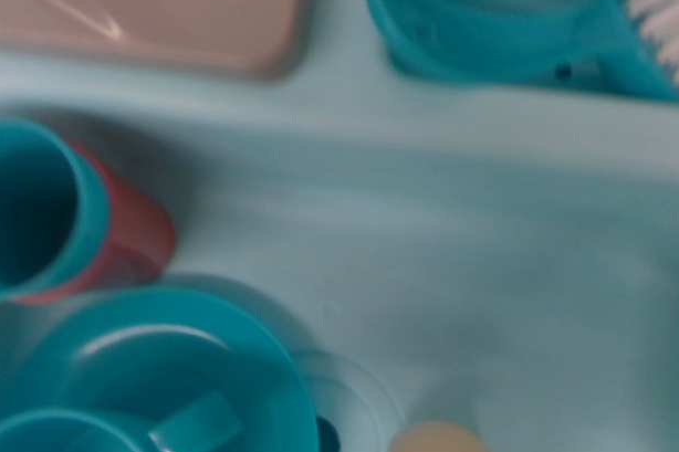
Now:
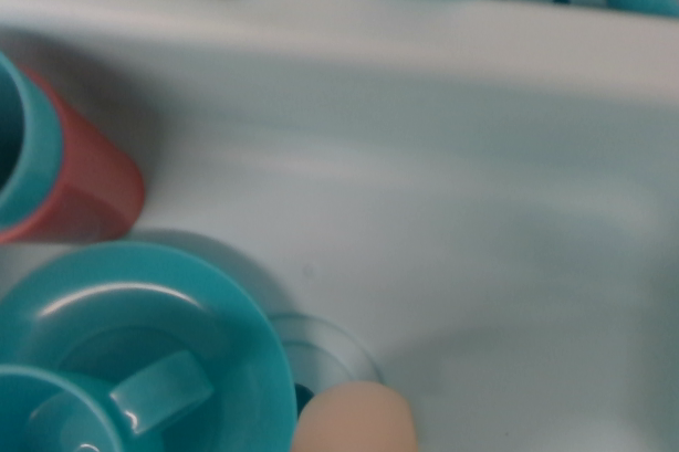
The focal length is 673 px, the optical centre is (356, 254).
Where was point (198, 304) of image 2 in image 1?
[224, 344]
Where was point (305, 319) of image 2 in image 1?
[325, 356]
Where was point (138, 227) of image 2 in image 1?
[169, 272]
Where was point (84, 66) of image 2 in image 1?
[124, 132]
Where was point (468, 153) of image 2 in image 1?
[475, 204]
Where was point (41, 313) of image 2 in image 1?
[78, 354]
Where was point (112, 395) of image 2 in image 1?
[150, 434]
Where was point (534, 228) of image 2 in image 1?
[536, 270]
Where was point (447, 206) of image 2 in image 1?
[455, 250]
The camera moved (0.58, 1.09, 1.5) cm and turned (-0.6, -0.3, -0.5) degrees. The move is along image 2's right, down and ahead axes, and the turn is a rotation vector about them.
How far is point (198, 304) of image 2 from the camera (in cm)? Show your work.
In image 1: (224, 344)
Lens distortion: small
With the camera's turn undone = (224, 344) rotated by (0.6, 0.3, 0.5) degrees = (227, 336)
Parallax in y = 336 - 304 = 32 px
Pixels from centre = 336 - 254 = 82 px
Depth = (focal length * move down - pixels from centre * move ahead) / parallax = (673 * 1.09 - 82 * 1.5) / 32 = (733.57 - 123) / 32 = 610.57 / 32 = 19.1 cm
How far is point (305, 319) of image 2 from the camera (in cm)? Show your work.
In image 1: (325, 356)
Lens distortion: small
With the camera's turn undone = (325, 356) rotated by (0.6, 0.3, 0.5) degrees = (328, 349)
Parallax in y = 349 - 319 = 30 px
Pixels from centre = 349 - 254 = 95 px
Depth = (focal length * move down - pixels from centre * move ahead) / parallax = (673 * 1.09 - 95 * 1.5) / 30 = (733.57 - 142.5) / 30 = 591.07 / 30 = 19.7 cm
